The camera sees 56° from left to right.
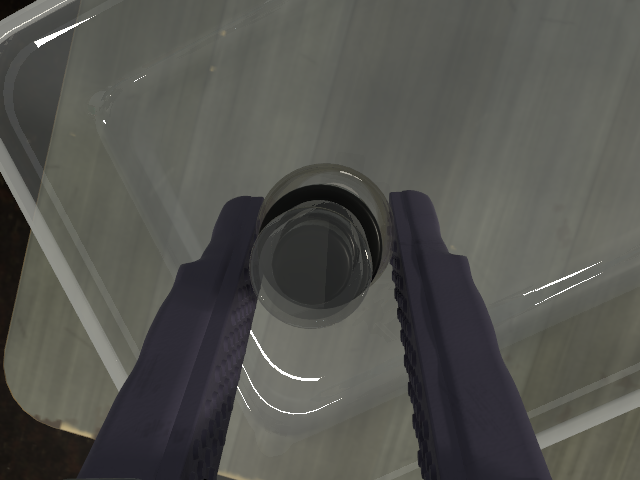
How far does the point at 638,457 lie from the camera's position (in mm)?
250

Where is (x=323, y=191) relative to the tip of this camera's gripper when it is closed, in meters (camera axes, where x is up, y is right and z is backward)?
(0.004, -0.001, 0.049)

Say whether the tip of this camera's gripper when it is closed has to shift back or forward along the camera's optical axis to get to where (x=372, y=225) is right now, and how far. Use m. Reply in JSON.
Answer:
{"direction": "back", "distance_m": 0.049}

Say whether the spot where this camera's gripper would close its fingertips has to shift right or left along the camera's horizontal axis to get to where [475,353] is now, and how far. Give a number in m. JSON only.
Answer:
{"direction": "right", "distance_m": 0.023}

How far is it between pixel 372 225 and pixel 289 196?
0.057 ft

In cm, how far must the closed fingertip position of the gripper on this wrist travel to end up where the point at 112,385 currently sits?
14.4

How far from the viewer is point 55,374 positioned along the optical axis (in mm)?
258

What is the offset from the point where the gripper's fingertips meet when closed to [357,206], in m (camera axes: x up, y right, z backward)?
(0.001, 0.005, 0.049)

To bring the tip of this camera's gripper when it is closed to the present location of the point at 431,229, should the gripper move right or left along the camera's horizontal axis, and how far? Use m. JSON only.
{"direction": "right", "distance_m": 0.024}

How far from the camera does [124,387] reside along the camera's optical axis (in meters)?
0.10

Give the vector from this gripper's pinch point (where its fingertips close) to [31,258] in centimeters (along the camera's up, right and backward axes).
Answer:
(-1.3, -12.4, -8.5)

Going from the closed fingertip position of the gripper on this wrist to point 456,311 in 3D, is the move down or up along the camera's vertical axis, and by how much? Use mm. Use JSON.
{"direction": "down", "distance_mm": 18}

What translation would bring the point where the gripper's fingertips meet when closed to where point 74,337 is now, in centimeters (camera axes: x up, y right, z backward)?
(-4.7, -10.7, -8.8)

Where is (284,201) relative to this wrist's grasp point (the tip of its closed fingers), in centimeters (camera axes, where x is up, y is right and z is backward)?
(0.2, -0.9, 4.8)

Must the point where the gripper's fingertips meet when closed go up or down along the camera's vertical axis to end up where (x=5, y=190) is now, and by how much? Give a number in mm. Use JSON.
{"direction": "up", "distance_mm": 77}

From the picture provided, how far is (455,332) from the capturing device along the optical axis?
0.10 metres

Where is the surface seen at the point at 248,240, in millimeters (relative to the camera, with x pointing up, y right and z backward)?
(0, -17, -141)

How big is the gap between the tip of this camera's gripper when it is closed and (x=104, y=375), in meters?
0.14
